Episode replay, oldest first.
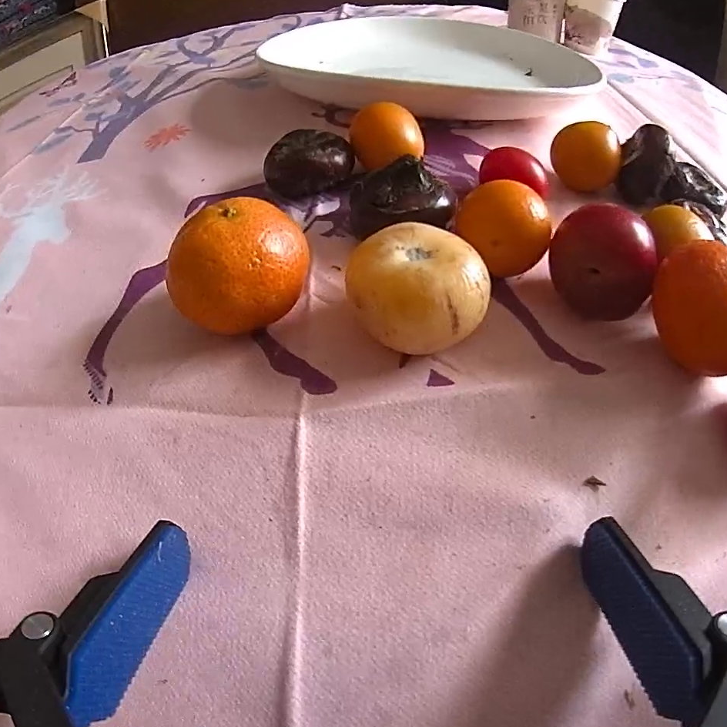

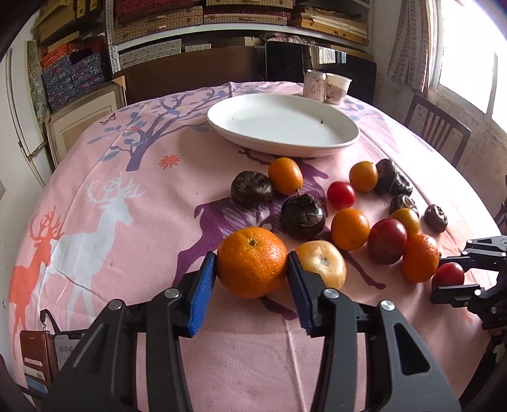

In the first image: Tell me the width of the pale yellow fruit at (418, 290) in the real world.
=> Roughly 40 mm.
